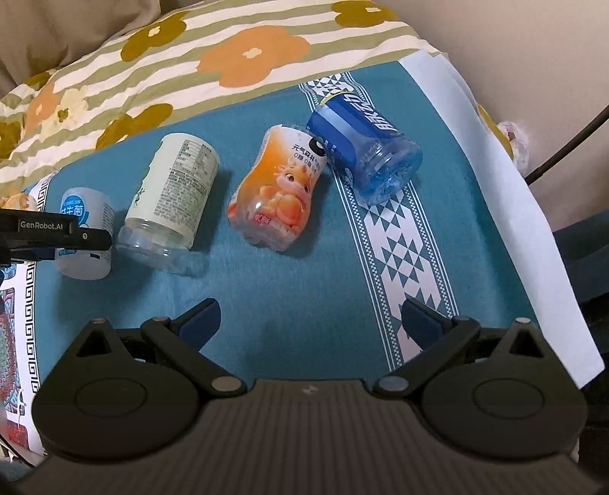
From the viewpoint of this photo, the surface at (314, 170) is 22 cm away.
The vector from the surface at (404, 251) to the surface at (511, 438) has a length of 21 cm.
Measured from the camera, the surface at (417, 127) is 28 cm away.
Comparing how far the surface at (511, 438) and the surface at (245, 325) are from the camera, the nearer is the surface at (511, 438).
